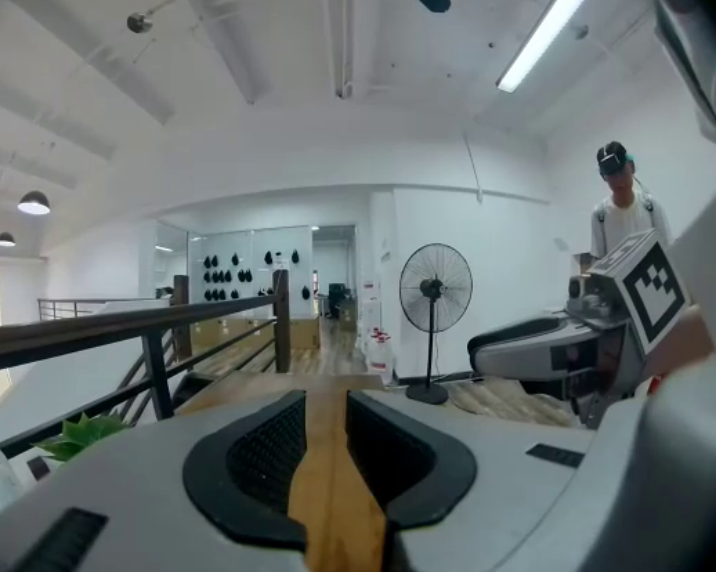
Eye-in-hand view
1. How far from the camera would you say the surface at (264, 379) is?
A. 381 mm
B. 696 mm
B.
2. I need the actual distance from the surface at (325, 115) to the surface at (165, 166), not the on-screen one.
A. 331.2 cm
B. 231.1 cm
B.
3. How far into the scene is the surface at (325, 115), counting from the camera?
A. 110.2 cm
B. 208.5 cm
B.
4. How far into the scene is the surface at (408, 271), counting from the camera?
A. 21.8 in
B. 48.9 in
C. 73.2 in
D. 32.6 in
C.
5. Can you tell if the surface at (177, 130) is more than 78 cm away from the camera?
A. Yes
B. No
A.
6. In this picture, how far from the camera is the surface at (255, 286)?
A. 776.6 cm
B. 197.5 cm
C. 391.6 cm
C.
